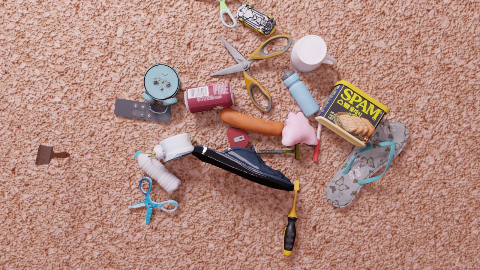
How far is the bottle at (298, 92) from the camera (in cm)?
85.3
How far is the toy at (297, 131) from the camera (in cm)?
85.0
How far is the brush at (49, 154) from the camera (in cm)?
83.1
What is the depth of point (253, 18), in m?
0.83
